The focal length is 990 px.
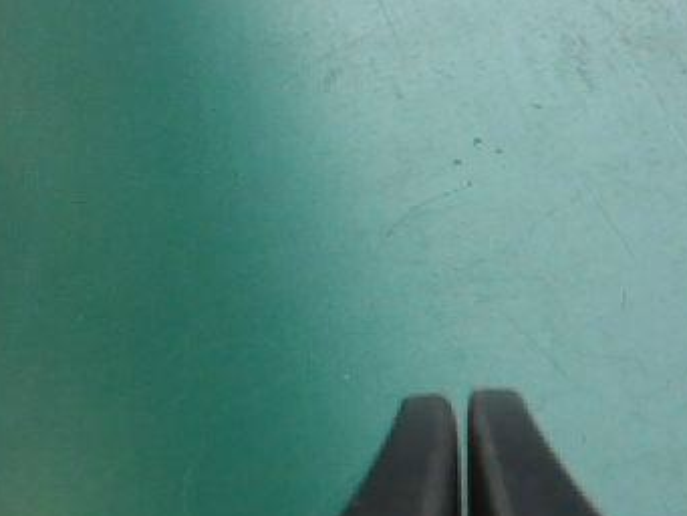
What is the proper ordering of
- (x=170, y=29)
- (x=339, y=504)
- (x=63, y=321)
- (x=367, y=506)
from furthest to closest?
(x=170, y=29) > (x=63, y=321) > (x=339, y=504) > (x=367, y=506)

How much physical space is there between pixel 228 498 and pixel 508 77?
20.8 cm

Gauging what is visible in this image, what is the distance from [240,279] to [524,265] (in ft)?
0.34

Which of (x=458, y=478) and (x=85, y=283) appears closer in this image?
(x=458, y=478)

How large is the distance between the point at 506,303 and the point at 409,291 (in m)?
0.04

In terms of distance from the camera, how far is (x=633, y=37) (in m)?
0.42

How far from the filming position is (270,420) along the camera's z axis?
33.1 centimetres

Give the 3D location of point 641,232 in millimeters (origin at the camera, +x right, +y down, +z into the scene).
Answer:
(107, -9, 349)

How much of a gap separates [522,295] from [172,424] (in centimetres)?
12.4

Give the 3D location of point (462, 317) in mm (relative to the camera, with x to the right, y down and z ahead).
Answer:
(41, 21, 341)

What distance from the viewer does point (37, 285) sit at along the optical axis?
38.9cm

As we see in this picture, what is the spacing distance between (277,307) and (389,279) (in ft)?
0.14

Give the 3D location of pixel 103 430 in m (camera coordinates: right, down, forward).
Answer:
(-0.077, 0.056, 0.341)

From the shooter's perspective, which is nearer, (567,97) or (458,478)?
(458,478)

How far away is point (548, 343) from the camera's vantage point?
1.077 feet

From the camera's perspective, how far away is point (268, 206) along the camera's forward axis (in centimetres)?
39.3

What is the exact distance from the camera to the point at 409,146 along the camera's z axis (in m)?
0.40

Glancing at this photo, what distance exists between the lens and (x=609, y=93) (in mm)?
398

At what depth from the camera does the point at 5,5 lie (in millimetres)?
516

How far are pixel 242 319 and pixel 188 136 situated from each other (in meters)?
0.10

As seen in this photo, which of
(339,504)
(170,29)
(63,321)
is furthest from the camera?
(170,29)

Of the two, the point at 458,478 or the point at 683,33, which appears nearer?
the point at 458,478

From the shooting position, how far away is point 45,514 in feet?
1.07
